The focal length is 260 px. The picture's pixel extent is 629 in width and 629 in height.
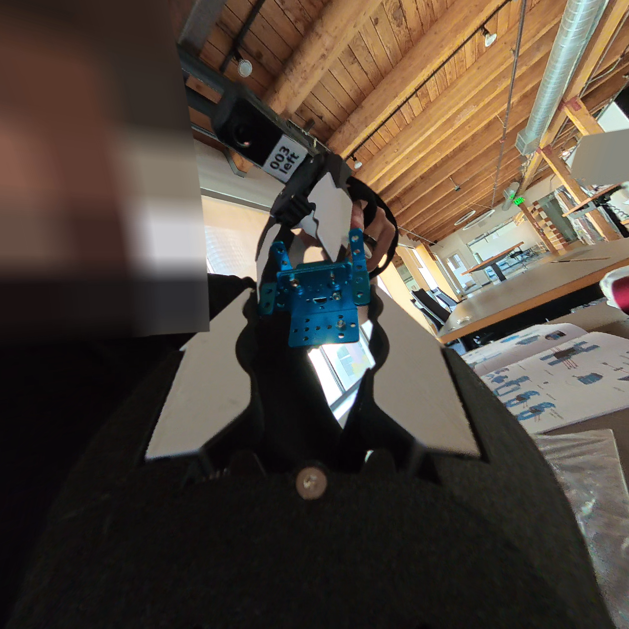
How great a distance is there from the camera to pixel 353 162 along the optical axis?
3.962m

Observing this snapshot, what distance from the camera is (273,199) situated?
336.6 centimetres

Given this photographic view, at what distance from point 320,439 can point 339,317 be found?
30.4cm

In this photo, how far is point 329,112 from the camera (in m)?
3.171

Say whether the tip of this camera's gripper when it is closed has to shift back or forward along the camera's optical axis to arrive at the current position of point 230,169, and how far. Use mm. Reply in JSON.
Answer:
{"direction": "forward", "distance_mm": 2811}

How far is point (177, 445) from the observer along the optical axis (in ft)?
0.204

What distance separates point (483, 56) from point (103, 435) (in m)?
5.455

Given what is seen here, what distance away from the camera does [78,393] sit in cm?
23.3

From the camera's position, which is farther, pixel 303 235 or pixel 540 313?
pixel 540 313

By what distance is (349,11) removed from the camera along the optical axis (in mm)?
2127

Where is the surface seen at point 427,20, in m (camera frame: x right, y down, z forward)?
(1.172, -3.066, 2.749)

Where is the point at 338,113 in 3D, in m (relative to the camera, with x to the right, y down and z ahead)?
(0.293, -2.481, 3.257)

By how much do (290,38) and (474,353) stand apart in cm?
307.4

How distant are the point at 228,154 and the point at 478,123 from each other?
174.45 inches

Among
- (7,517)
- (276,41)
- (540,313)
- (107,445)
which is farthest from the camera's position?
(276,41)

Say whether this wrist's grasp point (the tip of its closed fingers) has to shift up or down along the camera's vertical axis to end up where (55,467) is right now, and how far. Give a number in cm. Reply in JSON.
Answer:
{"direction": "down", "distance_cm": 12.9}

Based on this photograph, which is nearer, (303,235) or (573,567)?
(573,567)

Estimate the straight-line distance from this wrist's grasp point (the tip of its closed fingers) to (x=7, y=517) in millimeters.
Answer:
248

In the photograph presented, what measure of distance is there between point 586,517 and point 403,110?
4.891m

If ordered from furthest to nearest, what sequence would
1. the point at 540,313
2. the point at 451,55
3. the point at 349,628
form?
1. the point at 451,55
2. the point at 540,313
3. the point at 349,628

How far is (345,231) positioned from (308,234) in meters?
0.103

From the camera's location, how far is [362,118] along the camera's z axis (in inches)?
130.29

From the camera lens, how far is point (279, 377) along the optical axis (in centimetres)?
39.7

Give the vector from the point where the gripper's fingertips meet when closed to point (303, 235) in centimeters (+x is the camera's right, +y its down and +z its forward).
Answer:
(-1.1, -6.4, 11.2)

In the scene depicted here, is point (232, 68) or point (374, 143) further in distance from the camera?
point (374, 143)

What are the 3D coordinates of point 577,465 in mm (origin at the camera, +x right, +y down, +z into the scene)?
(204, 117, 205)

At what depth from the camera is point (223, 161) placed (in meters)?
2.923
